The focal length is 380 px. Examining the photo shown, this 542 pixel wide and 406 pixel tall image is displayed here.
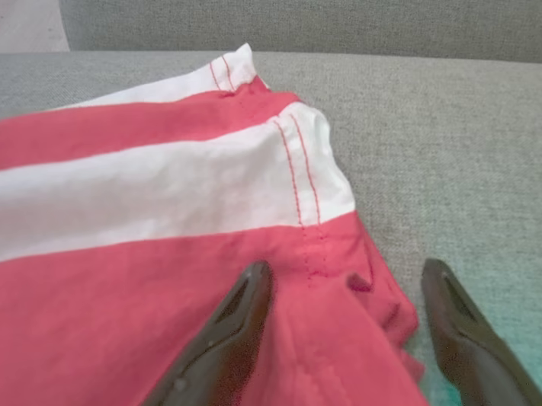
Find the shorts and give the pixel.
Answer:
[42, 318]

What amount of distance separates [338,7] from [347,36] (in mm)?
22

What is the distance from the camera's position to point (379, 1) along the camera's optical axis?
287 mm

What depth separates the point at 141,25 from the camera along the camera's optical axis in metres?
0.348

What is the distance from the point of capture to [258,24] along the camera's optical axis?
12.69 inches

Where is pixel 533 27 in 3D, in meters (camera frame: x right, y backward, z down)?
(0.197, -0.265, -0.135)

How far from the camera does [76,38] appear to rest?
0.364 meters

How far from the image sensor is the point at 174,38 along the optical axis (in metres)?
0.346

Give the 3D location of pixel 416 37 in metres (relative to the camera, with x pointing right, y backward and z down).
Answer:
(0.114, -0.294, -0.130)

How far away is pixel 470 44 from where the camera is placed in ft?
0.931

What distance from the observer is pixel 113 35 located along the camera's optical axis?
0.356 m

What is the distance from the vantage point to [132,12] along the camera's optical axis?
0.345 m
